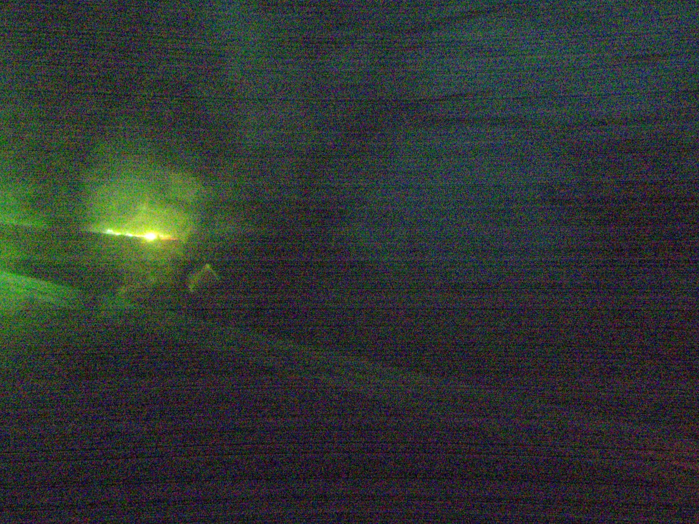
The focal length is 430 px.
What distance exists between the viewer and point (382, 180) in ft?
24.2

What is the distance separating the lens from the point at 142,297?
75.0 feet

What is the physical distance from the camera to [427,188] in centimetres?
815

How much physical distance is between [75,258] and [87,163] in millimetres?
2491

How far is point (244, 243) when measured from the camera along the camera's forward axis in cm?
776

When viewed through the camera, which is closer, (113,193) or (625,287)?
(625,287)

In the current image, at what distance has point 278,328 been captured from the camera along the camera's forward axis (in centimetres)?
727

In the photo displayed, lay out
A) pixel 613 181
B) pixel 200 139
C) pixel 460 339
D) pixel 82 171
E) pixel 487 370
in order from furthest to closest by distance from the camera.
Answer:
1. pixel 460 339
2. pixel 487 370
3. pixel 82 171
4. pixel 200 139
5. pixel 613 181

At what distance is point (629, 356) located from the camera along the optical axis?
383 cm

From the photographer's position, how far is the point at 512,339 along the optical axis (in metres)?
28.9

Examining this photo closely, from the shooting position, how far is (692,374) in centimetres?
311

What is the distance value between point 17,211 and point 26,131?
8.24ft

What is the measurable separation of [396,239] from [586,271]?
4019 millimetres

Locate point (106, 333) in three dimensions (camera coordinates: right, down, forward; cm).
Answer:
(-543, 154, 982)

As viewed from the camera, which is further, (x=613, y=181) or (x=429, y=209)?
(x=429, y=209)

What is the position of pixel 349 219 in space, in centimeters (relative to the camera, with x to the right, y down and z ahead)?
(1, -71, 759)

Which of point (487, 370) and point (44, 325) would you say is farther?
point (487, 370)

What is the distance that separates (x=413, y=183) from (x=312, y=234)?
8.65 ft

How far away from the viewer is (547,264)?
5.09 meters

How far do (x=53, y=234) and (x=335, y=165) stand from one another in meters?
9.28

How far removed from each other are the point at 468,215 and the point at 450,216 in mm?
1371

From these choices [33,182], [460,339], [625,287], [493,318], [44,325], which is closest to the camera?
[625,287]

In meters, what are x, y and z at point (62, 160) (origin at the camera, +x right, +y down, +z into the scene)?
(-6.93, -2.35, 10.78)
